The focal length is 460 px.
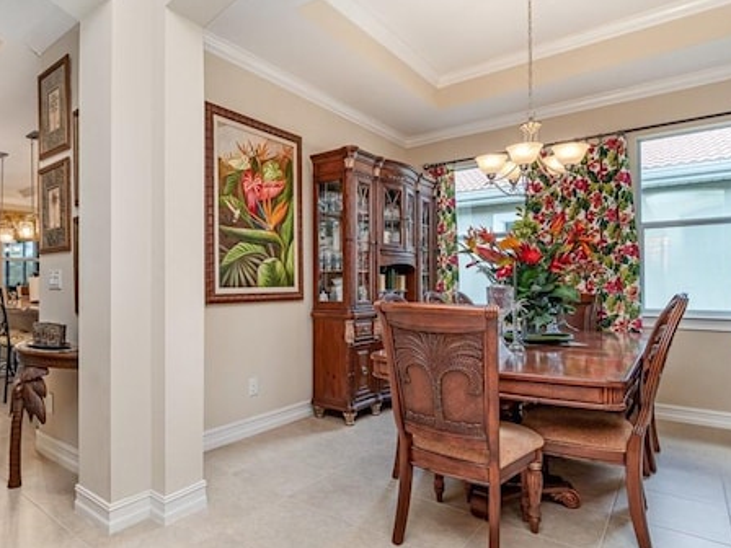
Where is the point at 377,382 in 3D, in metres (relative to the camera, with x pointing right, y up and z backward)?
(0.08, -0.92, -3.88)

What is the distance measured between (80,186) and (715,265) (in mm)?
4533

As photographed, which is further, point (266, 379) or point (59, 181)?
point (266, 379)

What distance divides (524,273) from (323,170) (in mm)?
1859

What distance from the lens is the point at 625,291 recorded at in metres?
4.00

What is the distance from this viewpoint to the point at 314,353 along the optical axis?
12.4 feet

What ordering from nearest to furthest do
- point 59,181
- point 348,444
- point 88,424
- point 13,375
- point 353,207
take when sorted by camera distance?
point 88,424 < point 59,181 < point 348,444 < point 353,207 < point 13,375

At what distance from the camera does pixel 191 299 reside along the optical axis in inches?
81.3

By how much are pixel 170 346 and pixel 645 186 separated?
13.2 ft

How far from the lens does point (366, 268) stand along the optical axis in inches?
152

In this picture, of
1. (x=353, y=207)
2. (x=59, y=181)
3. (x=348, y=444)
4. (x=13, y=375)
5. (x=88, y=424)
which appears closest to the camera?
(x=88, y=424)

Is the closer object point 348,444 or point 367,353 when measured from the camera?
point 348,444

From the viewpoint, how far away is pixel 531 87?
13.2ft

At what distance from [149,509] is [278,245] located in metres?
2.02

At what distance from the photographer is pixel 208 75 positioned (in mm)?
2990

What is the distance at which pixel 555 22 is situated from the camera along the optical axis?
3582mm

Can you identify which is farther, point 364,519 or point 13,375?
point 13,375

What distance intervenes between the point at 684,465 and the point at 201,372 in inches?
113

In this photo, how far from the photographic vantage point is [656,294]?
416cm

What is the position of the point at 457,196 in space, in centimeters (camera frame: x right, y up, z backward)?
(94, 81, -506)

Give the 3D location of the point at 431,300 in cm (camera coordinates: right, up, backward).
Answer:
(48, -21, -359)

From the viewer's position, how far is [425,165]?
5.13 m

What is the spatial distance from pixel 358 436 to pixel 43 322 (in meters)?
2.21
